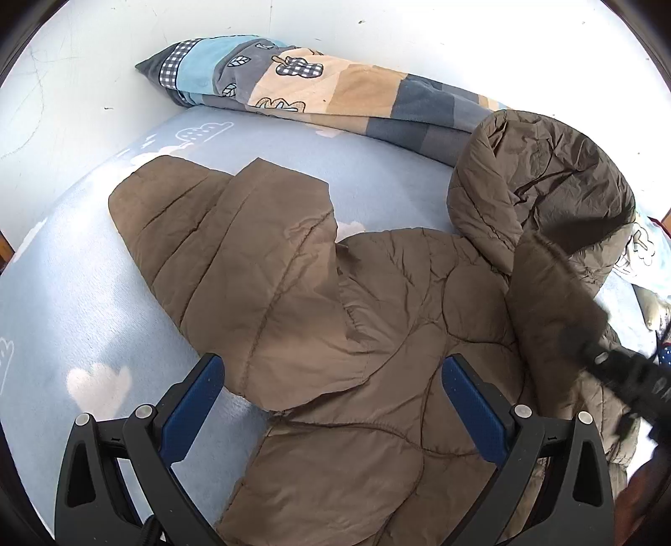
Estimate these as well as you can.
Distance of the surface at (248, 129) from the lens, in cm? 44.9cm
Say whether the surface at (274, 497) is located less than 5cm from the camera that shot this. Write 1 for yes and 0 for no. 0
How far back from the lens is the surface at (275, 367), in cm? 15.0cm
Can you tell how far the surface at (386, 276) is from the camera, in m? 0.237m
